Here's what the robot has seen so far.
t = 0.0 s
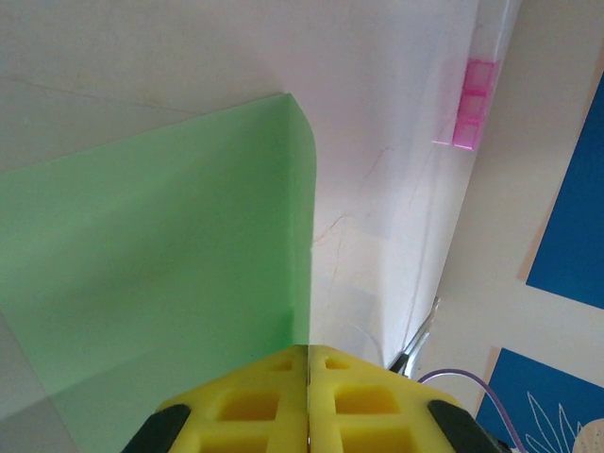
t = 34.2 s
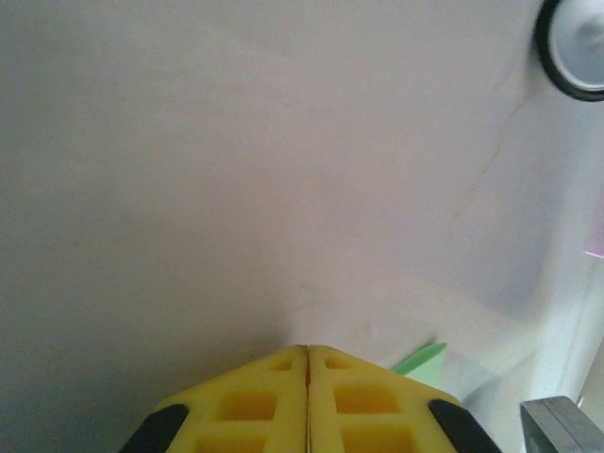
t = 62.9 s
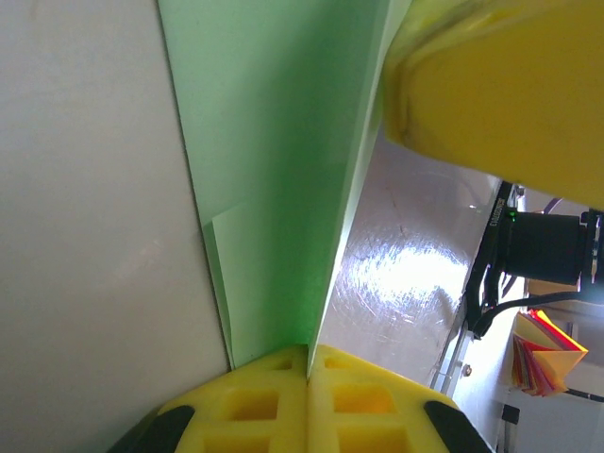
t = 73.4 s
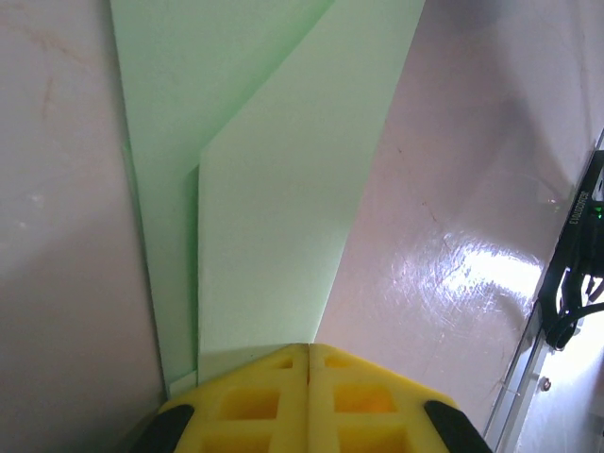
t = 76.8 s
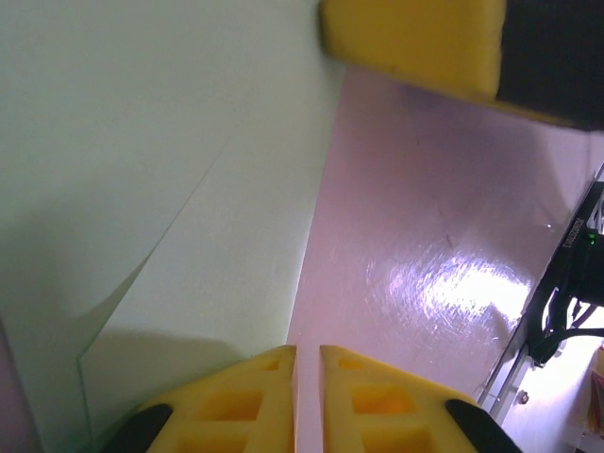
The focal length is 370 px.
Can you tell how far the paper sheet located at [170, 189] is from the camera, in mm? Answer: 71 millimeters.
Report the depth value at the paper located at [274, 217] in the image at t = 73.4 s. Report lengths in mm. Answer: 83 millimeters.
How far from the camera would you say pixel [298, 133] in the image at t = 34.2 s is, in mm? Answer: 79 millimeters.
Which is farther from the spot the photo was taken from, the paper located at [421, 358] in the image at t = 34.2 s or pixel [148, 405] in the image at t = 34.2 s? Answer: The paper located at [421, 358] in the image at t = 34.2 s.
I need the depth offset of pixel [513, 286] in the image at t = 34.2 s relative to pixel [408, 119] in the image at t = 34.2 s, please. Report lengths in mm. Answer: 102 millimeters.
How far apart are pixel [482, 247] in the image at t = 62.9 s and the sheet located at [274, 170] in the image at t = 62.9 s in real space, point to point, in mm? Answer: 282 millimeters.
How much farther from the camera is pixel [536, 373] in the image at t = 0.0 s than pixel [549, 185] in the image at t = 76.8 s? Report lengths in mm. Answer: 382 millimeters.
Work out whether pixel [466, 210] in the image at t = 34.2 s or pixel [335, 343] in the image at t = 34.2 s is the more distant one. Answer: Pixel [466, 210] in the image at t = 34.2 s.
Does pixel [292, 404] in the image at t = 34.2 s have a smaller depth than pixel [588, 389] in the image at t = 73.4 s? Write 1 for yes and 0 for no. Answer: 1
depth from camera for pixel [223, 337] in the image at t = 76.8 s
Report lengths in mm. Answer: 85 millimeters.
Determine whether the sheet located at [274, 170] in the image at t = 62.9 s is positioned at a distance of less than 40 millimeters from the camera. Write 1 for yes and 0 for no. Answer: 0
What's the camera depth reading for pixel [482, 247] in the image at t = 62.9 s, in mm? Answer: 310 millimeters.
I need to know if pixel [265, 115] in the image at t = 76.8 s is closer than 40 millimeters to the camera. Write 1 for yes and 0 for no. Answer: 0
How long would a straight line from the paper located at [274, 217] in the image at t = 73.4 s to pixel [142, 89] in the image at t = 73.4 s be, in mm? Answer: 36 millimeters.
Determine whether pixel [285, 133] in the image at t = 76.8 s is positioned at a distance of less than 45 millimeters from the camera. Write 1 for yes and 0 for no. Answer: 0
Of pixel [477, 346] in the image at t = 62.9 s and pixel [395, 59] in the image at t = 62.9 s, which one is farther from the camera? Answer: Pixel [477, 346] in the image at t = 62.9 s.
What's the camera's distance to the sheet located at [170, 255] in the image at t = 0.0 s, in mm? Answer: 107 millimeters.
